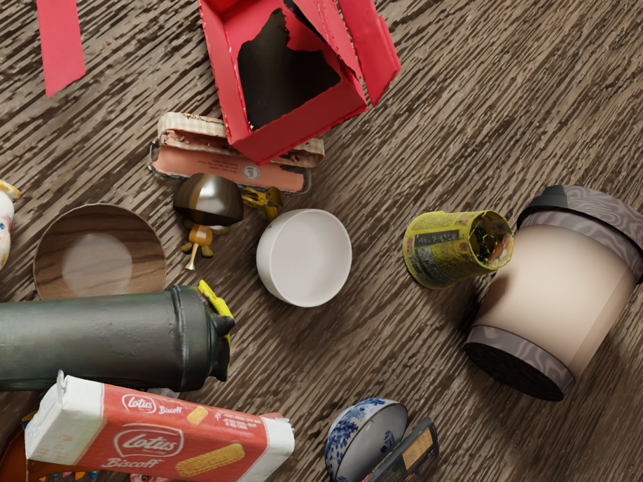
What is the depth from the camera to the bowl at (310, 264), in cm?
69.1
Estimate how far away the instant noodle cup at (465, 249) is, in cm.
76.9
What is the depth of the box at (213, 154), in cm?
67.9
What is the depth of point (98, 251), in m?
0.589
